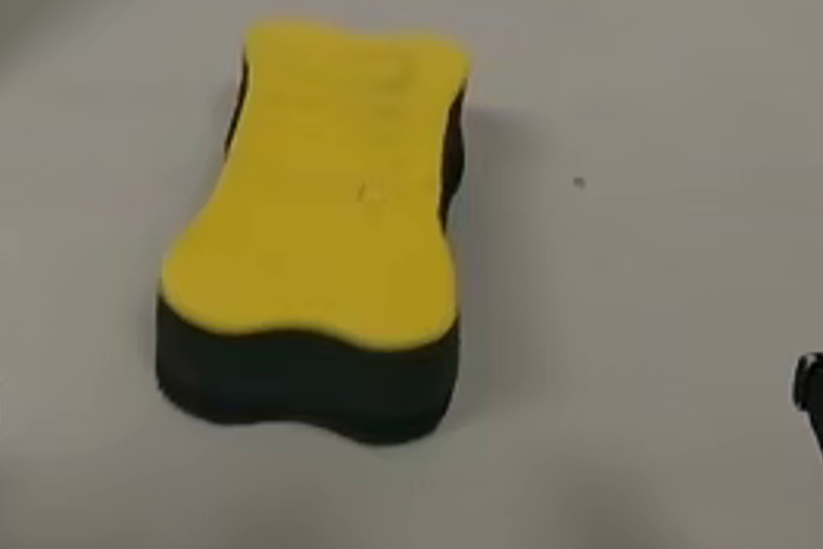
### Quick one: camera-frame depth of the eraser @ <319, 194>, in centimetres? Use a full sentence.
The z-distance from the camera to the eraser @ <319, 194> is 18 cm.

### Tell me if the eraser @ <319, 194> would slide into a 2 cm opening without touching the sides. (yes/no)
No.

